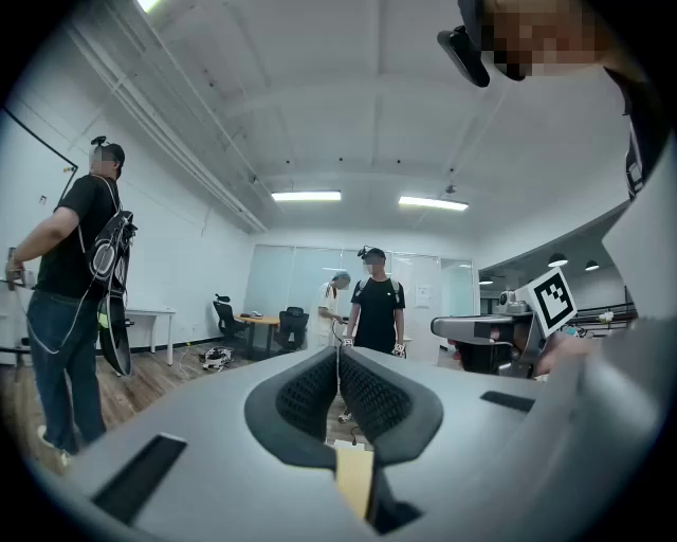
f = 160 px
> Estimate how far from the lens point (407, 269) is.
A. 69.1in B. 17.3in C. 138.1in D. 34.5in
C.
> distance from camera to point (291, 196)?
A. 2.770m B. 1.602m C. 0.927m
A.
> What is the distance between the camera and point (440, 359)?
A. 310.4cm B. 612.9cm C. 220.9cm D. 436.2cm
A.
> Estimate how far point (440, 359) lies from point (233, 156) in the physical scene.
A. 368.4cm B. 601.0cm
B.
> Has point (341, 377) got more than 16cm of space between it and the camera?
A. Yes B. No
B.
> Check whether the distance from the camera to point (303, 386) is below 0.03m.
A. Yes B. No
B.
